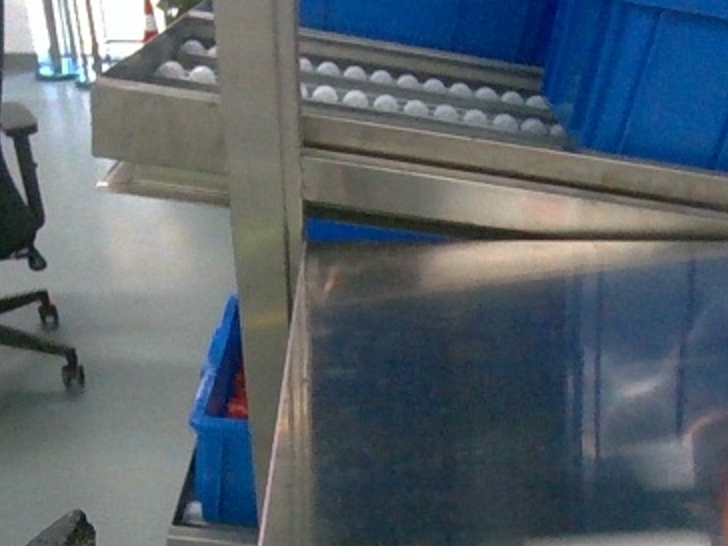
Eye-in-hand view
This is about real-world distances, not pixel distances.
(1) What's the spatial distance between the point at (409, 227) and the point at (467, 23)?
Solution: 57.7 cm
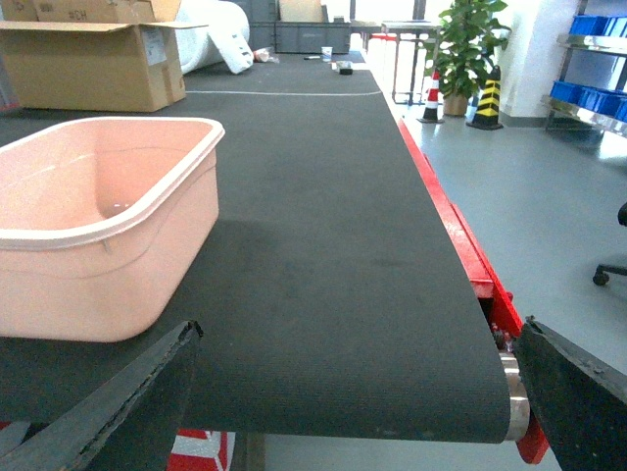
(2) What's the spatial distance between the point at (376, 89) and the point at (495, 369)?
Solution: 145.7 cm
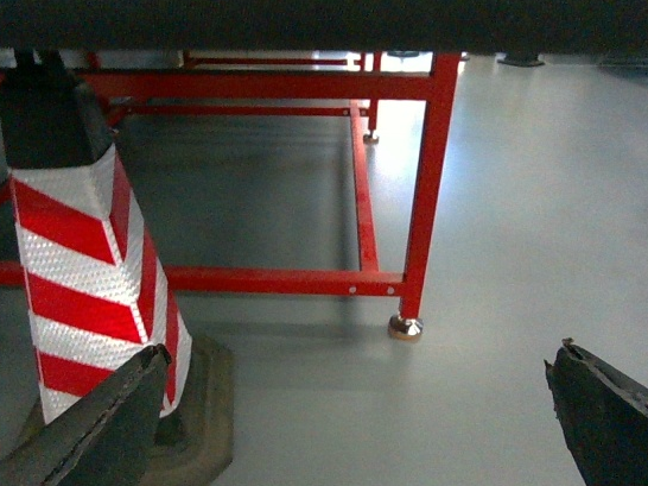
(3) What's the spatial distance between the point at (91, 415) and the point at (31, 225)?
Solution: 63.2 cm
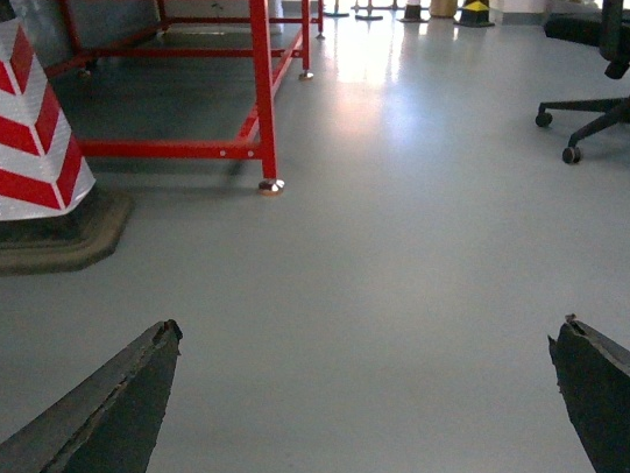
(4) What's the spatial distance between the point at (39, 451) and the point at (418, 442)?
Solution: 74.7 cm
